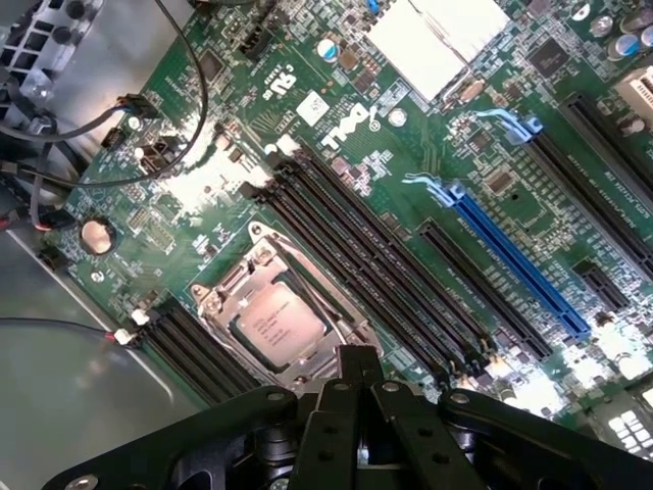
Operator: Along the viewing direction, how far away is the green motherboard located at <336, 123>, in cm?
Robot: around 19.8 centimetres
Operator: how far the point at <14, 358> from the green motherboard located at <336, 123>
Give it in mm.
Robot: around 205 millimetres
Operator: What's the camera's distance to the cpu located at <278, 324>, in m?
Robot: around 0.227 metres
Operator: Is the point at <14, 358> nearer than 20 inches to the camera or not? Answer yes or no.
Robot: yes
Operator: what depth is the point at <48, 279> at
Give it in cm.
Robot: around 25.1 centimetres
